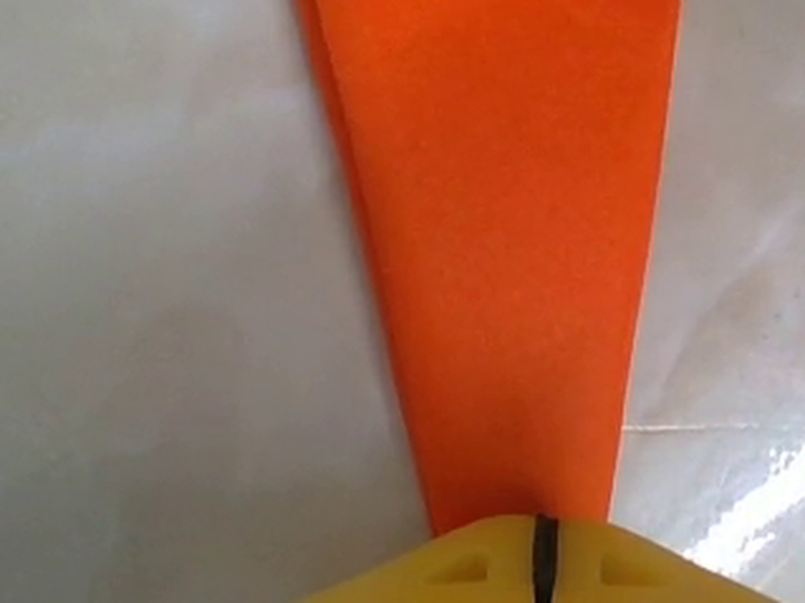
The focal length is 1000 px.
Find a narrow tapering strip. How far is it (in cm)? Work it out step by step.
Location: (503, 157)
Opposite edges: (347, 189), (667, 113)
Size in the image = sqrt((667 - 347)^2 + (189 - 113)^2) = 329 px
True size ≈ 3.3 cm
Depth = focal length * true size / size in the image = 1000 * 3.3 / 329 = 10.0 cm
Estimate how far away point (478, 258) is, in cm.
9.5
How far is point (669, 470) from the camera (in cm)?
10.1
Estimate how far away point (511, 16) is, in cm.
9.7
